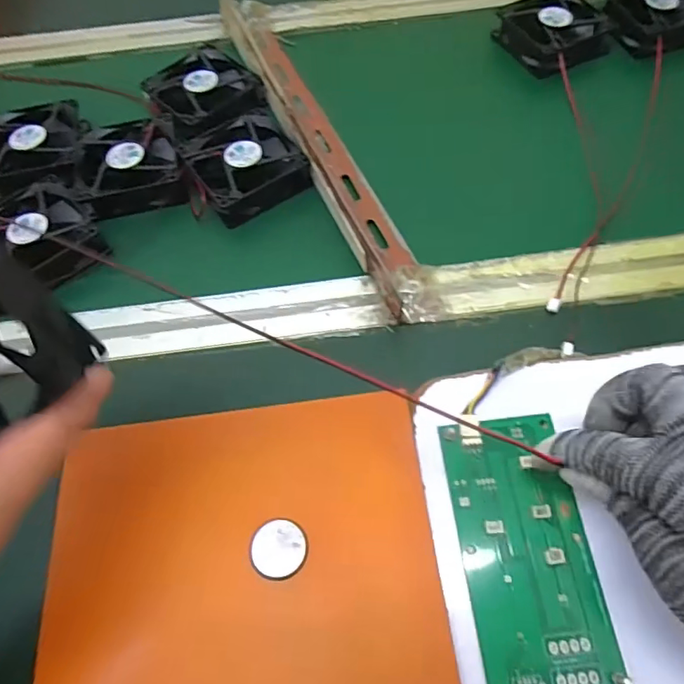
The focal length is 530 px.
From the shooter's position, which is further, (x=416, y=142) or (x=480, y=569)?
(x=416, y=142)

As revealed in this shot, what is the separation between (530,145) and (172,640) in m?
0.52

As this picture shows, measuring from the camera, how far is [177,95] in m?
0.46

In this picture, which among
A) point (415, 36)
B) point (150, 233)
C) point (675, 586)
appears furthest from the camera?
point (415, 36)

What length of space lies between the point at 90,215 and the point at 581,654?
431 millimetres

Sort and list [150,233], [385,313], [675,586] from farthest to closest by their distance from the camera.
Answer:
[150,233] > [385,313] > [675,586]

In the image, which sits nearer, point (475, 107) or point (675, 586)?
point (675, 586)

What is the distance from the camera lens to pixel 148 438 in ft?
0.99

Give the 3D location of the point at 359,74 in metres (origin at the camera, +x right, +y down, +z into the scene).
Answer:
(0.019, -0.275, 0.544)

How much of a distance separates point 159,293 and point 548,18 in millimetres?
425

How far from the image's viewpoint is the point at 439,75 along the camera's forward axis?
54.5 cm

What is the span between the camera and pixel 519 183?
55.1 centimetres

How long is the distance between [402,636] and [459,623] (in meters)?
0.03

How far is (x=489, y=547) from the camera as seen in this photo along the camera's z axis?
0.28 metres

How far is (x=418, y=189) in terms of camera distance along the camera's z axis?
57.7cm

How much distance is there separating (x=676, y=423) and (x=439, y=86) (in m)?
0.44

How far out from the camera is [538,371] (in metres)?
0.32

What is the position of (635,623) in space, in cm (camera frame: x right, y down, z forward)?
(14.3, 13.7, 25.9)

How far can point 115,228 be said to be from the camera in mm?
418

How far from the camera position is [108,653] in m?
0.27

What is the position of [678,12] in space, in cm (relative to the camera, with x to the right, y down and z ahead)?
(30.5, -29.9, 47.8)

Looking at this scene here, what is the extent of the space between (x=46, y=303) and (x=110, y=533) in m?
0.15

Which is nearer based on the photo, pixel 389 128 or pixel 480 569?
pixel 480 569
